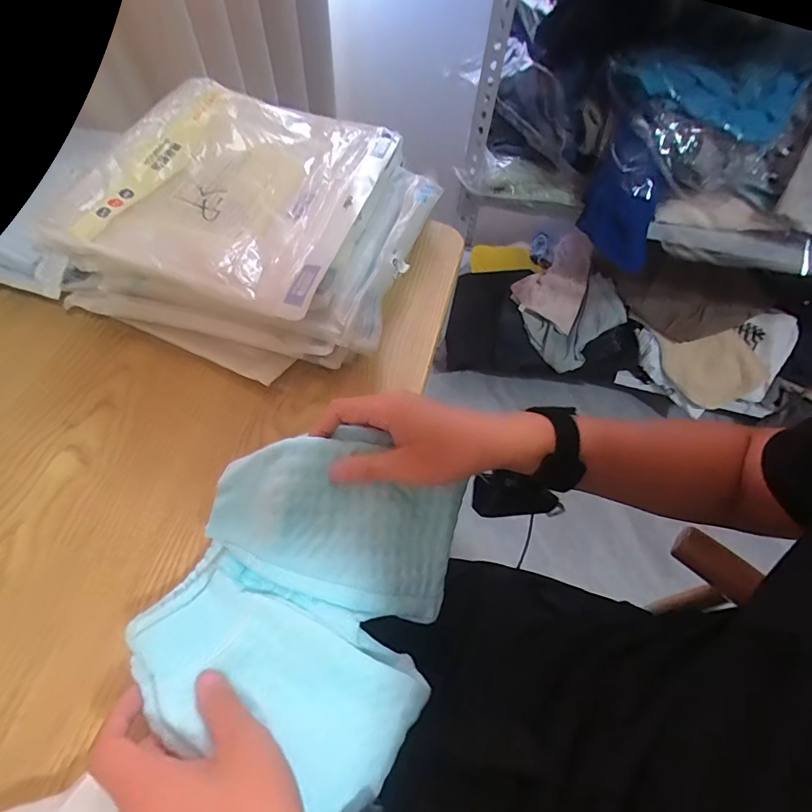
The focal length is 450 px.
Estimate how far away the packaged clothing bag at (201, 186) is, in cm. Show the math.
Edges: (44, 232), (399, 137)
Actual size ≈ 38.0 cm
Size in pixels = √((399 - 44)² + (232 - 137)²) = 367 px
Depth = focal length × actual size / size in pixels = 450 × 38.0 / 367 = 46.6 cm
